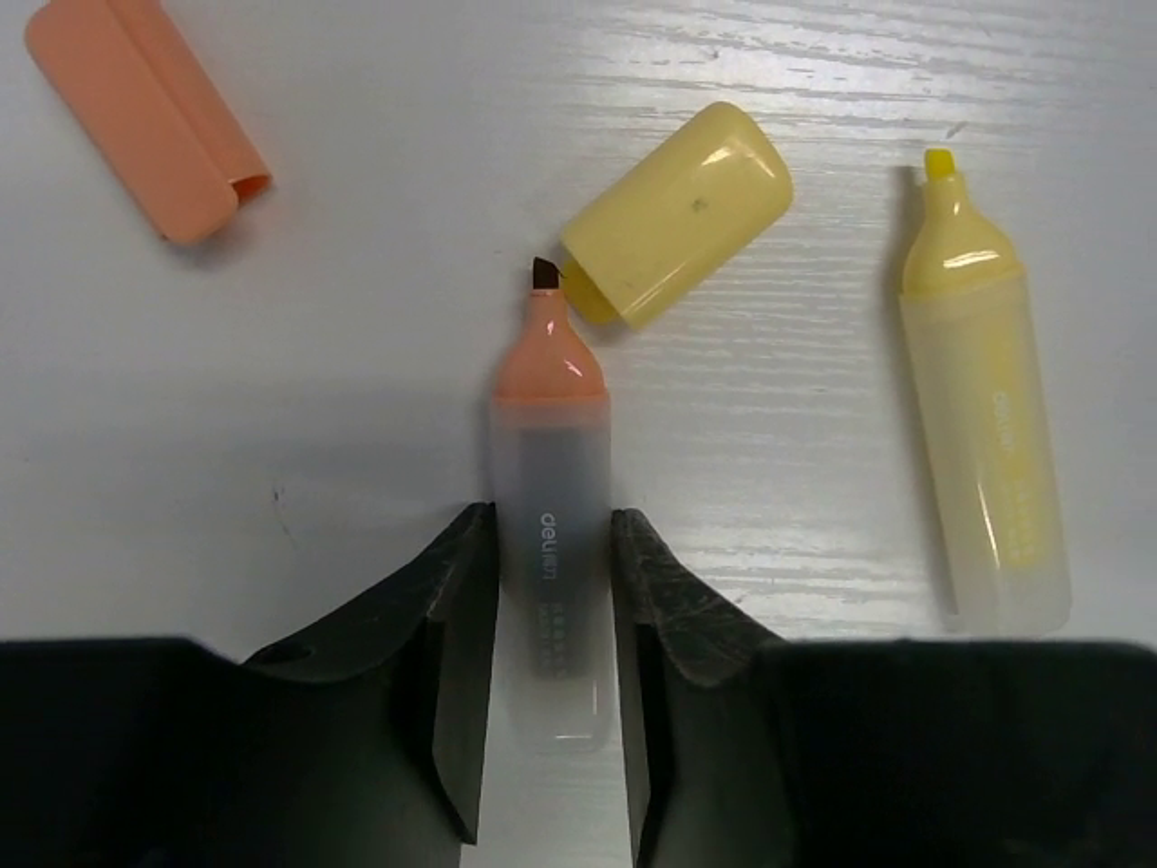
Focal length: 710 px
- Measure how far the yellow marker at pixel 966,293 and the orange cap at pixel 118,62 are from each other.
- Looks like 6.0 in.
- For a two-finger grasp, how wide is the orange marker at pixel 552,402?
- Roughly 0.9 in.
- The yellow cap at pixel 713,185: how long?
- Around 1.8 in long.
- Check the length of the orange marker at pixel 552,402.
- About 4.1 in, I think.
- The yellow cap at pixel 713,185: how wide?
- Maybe 0.9 in.
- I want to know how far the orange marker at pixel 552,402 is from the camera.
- 5.3 in, roughly.
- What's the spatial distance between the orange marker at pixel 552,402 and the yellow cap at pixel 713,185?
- roughly 1.9 in
